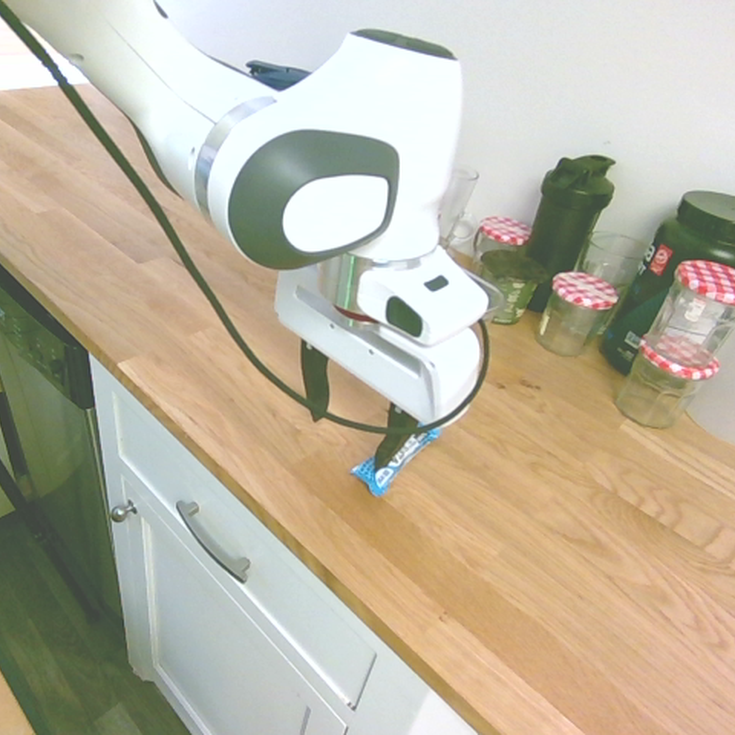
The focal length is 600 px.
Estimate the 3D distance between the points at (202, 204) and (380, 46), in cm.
13.9
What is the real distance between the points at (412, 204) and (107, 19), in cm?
21.0
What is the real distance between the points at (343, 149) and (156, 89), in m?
0.135
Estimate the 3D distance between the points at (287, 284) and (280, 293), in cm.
1.5
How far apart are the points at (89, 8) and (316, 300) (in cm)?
26.9
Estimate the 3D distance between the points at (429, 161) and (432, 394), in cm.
16.6
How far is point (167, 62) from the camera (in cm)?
37.1
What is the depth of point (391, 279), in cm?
41.7
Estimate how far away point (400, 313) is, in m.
0.419
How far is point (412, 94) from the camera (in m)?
0.348
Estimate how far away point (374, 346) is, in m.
0.476
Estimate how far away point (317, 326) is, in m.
0.522
